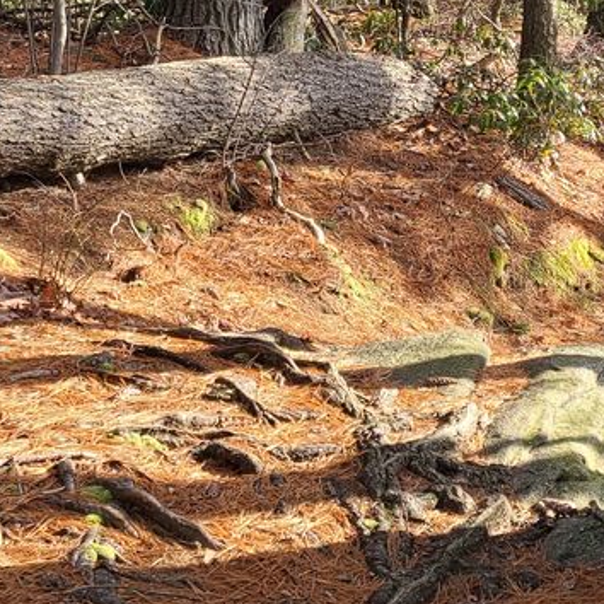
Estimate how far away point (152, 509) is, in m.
3.689
